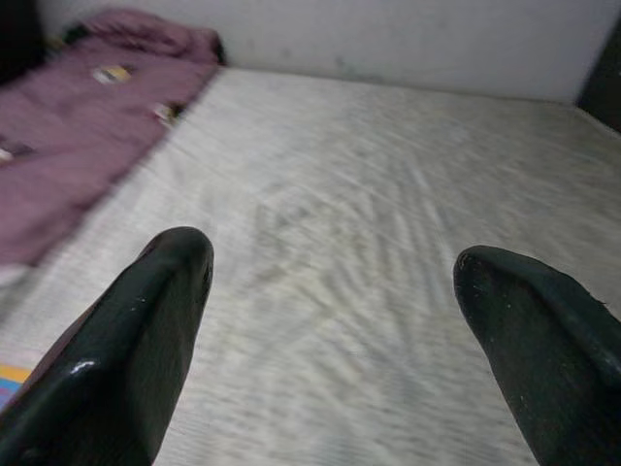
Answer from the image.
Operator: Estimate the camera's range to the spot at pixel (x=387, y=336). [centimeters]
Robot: 49.9 cm
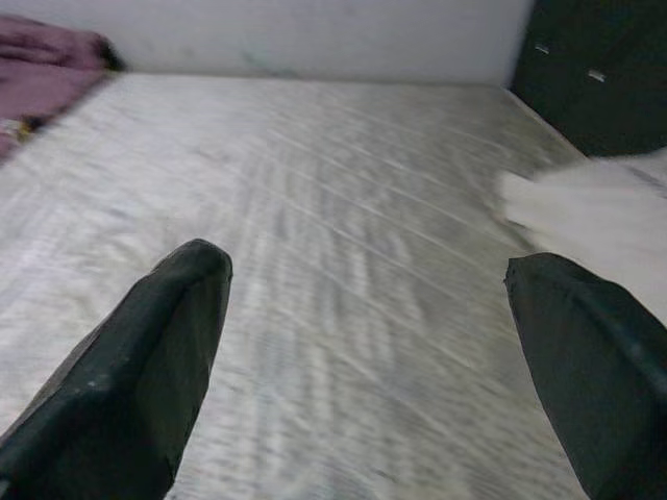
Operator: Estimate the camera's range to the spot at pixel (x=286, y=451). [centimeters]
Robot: 42.8 cm
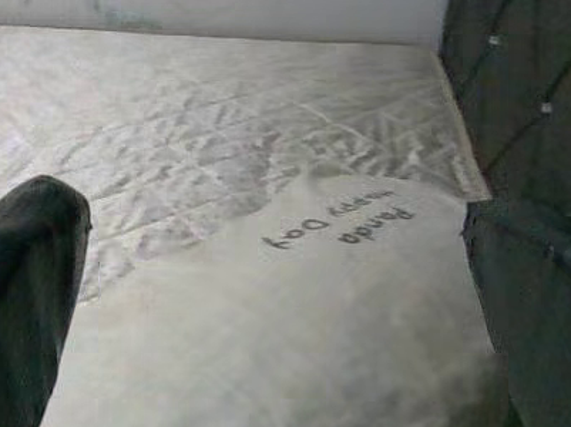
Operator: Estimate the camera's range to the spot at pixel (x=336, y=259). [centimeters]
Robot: 48.1 cm
